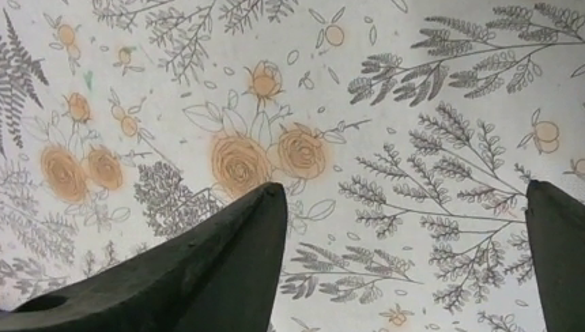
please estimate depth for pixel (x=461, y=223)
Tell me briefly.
Estimated at 26.0 cm.
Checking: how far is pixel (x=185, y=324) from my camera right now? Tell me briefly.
Its depth is about 9.0 cm.
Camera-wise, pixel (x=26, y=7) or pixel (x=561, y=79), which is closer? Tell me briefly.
Should be pixel (x=561, y=79).
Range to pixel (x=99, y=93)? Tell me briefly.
It's 35.8 cm away.
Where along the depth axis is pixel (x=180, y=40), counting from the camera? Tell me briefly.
30.7 cm, roughly.
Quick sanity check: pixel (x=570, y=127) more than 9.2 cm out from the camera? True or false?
True
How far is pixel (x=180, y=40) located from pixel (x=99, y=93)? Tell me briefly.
Roughly 7.5 cm in a straight line.
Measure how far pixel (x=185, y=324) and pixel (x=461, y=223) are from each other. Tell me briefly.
Somewhere around 19.3 cm.
